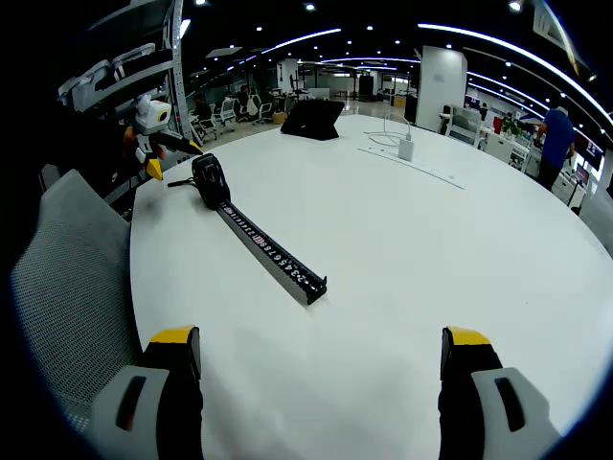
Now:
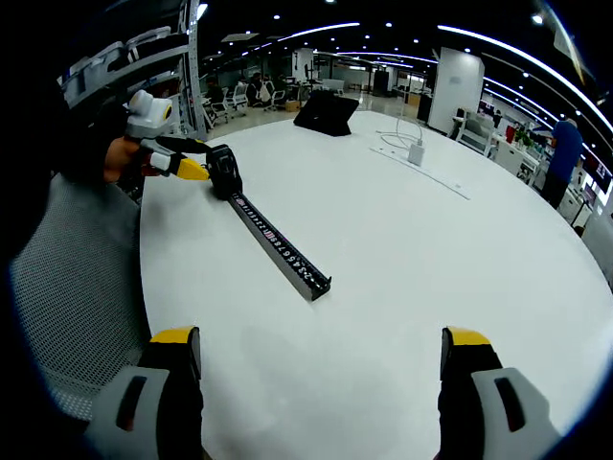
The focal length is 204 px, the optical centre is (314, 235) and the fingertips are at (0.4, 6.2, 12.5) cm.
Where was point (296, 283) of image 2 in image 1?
[289, 287]
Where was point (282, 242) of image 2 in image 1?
[272, 247]
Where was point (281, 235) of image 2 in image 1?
[270, 239]
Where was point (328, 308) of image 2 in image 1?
[324, 310]
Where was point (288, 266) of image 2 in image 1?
[280, 270]
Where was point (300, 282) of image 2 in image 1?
[293, 285]
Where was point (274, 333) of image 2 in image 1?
[269, 340]
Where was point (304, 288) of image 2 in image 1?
[298, 292]
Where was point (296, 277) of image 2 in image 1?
[289, 281]
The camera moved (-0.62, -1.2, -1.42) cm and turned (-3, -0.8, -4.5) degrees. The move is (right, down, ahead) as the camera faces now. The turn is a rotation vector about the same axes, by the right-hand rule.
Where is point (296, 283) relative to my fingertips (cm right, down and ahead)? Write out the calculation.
In image 1: (289, 287)
Lens distortion: small
Without the rotation = (289, 287) rotated by (3, 0.8, 4.5) degrees = (289, 274)
Disparity in y = 274 - 283 = -9 px, too small to triangulate
Depth ≈ 20.8 cm
Right of the camera = (x - centre x) · depth / focal length = (296 - 314) · 20.8 / 204 = -1.8 cm
Down from the camera = (y - centre y) · depth / focal length = (283 - 235) · 20.8 / 204 = 4.9 cm
Offset = (right, down, depth) - fingertips = (-1.8, 4.9, 20.8) - (0.4, 6.2, 12.5) = (-2.2, -1.3, 8.3) cm
If I closed now, would that point be between the fingertips? no
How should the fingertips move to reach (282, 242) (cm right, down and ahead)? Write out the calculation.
In image 1: (272, 247)
Lens distortion: small
Without the rotation = (272, 247) rotated by (3, 0.8, 4.5) degrees = (275, 233)
Disparity in y = 233 - 242 = -9 px, too small to triangulate
Depth ≈ 24.1 cm
Right of the camera = (x - centre x) · depth / focal length = (282 - 314) · 24.1 / 204 = -3.8 cm
Down from the camera = (y - centre y) · depth / focal length = (242 - 235) · 24.1 / 204 = 0.8 cm
Offset = (right, down, depth) - fingertips = (-3.8, 0.8, 24.1) - (0.4, 6.2, 12.5) = (-4.2, -5.4, 11.6) cm
If I closed now, would that point be between the fingertips? no
